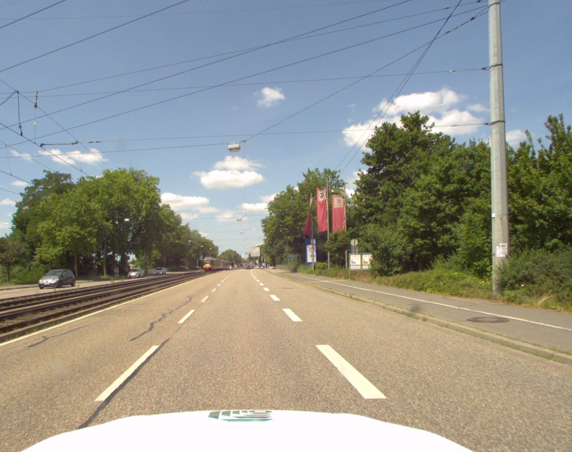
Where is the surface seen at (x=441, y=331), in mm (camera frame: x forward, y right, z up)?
(8628, 3231, -2251)

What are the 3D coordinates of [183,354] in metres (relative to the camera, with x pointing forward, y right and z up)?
(6.27, -1.76, -2.15)

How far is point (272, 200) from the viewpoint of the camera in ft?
193

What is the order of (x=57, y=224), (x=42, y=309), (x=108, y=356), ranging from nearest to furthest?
(x=108, y=356) → (x=42, y=309) → (x=57, y=224)

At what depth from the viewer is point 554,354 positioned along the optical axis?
253 inches

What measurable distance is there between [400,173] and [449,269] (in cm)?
1852

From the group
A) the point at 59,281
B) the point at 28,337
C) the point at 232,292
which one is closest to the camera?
the point at 28,337

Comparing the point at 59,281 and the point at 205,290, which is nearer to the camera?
the point at 205,290

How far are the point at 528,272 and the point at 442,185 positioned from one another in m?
13.4

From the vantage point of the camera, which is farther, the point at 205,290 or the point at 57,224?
the point at 57,224

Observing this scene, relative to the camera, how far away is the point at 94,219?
4971 centimetres

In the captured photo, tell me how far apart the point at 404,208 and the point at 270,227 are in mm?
29857

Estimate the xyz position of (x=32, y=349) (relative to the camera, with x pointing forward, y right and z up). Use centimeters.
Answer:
(641, -466, -222)

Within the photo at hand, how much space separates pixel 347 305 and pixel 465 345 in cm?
681

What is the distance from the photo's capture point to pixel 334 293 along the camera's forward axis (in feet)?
64.5

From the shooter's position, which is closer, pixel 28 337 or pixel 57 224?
pixel 28 337

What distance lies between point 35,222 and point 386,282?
51220mm

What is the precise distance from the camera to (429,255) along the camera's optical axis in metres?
28.2

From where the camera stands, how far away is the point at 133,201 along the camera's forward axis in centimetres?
5942

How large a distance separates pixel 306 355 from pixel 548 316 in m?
6.45

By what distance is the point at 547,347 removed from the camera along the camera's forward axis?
666 cm

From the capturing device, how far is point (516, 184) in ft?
65.3

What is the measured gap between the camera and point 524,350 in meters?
6.92
